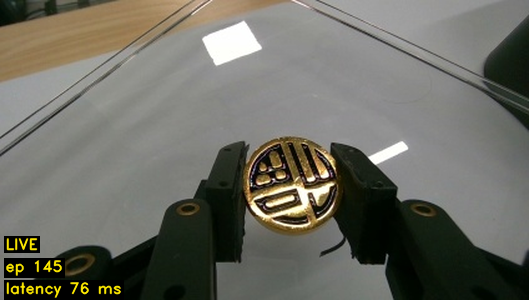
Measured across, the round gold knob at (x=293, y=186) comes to 3.1 cm.
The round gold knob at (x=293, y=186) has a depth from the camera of 8.9 cm.
